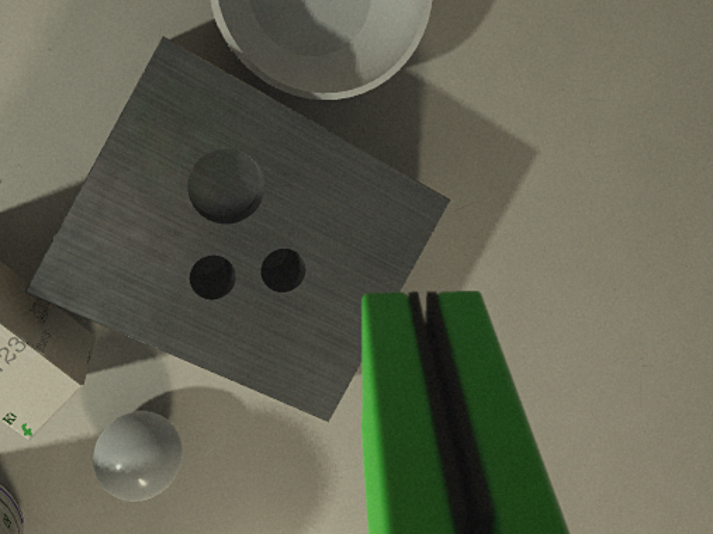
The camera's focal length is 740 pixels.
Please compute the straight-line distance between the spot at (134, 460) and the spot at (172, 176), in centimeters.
12.7
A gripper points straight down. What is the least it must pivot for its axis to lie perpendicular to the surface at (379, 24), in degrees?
41
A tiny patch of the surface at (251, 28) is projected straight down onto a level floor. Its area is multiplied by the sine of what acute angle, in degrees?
51
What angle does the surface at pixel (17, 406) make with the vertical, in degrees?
90
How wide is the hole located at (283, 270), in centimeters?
2.0
